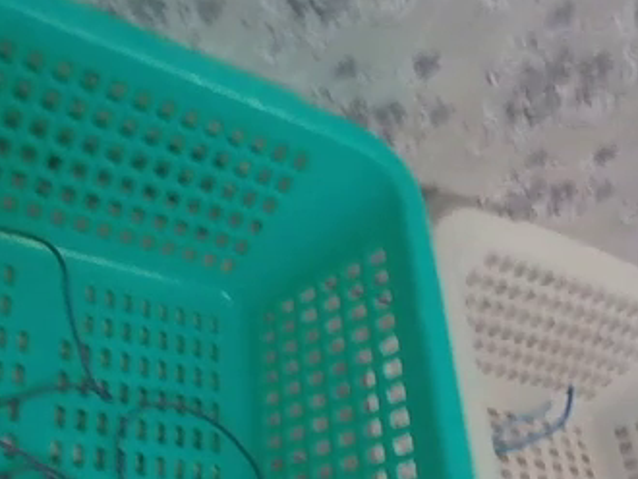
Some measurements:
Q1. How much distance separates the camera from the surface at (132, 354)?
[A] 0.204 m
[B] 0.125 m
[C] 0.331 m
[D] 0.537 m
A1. C

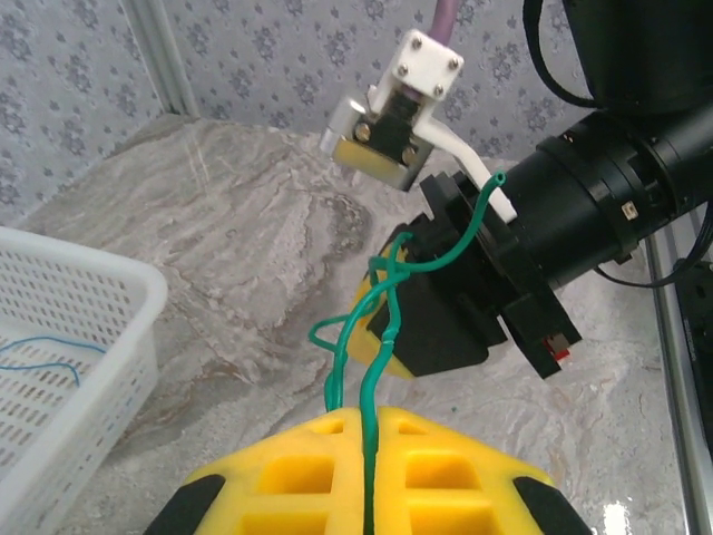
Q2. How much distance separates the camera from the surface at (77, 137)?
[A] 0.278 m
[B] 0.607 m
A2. B

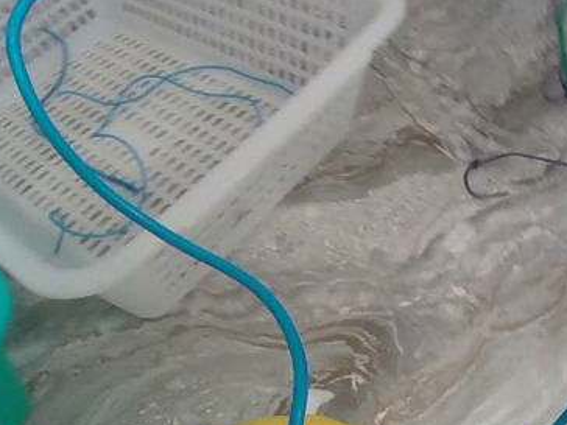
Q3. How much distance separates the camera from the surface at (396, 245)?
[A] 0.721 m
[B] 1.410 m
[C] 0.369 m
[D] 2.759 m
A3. C

